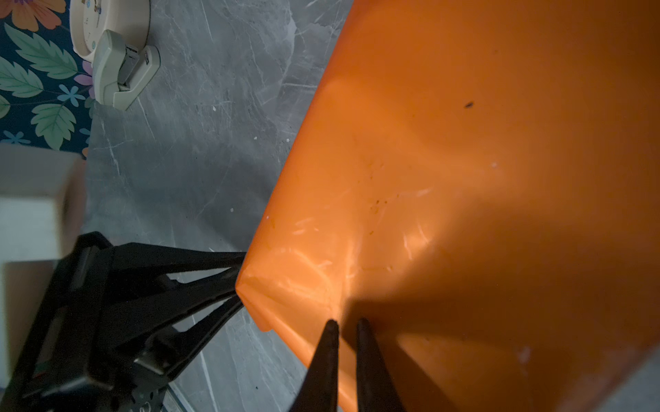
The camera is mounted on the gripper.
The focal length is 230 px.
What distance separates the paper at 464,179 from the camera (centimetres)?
7.2 cm
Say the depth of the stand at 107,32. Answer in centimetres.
26.1 cm
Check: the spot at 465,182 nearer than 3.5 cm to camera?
no
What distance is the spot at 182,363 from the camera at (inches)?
5.8 in
